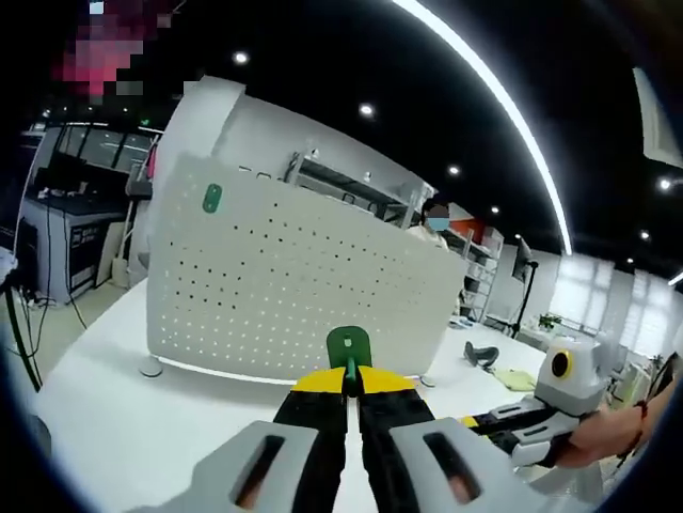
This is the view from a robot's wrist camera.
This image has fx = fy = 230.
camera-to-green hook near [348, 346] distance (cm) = 12.5
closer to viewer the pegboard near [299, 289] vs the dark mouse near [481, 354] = pegboard
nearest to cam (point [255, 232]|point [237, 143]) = point [255, 232]
